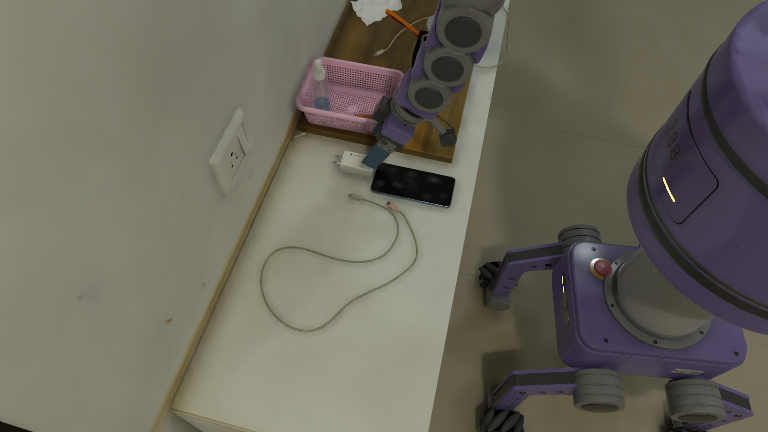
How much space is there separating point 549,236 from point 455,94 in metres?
0.57

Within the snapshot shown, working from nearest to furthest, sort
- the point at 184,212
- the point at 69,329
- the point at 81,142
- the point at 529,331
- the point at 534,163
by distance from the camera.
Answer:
the point at 81,142, the point at 69,329, the point at 184,212, the point at 529,331, the point at 534,163

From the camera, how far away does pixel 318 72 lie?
101.7 cm

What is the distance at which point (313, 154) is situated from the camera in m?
1.08

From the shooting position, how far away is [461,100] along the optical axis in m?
1.16

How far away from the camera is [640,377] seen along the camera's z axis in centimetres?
129.2

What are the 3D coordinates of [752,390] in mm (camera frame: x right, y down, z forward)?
(916, 434, 1285)

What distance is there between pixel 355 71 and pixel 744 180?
788 mm

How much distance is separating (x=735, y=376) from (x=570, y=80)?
3.486ft

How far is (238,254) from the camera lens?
952 mm

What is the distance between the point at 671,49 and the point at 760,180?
1708mm

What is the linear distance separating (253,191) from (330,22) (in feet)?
1.59

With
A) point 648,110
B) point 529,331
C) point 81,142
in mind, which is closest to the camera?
point 81,142

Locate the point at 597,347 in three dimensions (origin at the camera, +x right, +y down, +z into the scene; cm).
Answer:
(37.9, 23.4, 91.8)

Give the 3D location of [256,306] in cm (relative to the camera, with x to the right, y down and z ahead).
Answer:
(-22.3, 15.8, 90.3)

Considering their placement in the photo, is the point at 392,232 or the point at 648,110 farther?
the point at 648,110

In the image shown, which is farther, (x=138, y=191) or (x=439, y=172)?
(x=439, y=172)

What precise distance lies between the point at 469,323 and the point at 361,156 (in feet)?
1.87

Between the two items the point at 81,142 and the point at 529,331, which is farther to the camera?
the point at 529,331

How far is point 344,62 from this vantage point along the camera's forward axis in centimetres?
111.9

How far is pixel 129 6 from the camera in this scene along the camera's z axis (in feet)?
1.66

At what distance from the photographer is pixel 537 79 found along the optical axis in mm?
1841

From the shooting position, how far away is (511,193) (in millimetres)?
1575
